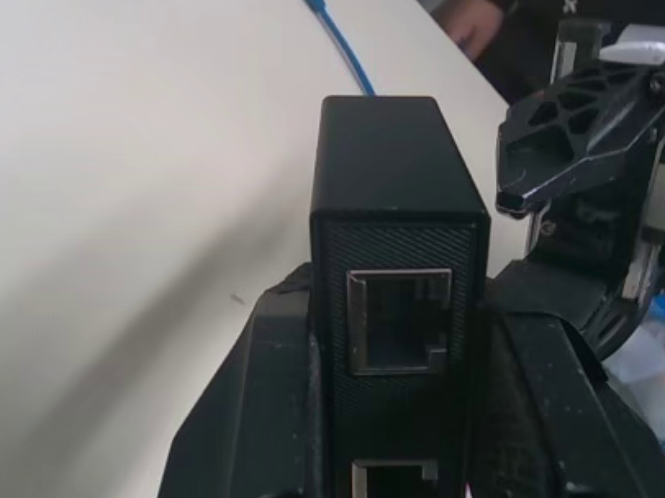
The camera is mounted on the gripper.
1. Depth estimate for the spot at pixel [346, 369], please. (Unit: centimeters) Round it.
8 cm
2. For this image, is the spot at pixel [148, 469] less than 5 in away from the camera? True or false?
false
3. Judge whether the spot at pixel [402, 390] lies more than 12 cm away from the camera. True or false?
false
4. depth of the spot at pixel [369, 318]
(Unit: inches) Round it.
3 in
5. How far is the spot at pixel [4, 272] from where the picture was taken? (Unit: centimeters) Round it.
19 cm
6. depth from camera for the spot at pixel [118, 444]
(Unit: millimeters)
181 mm
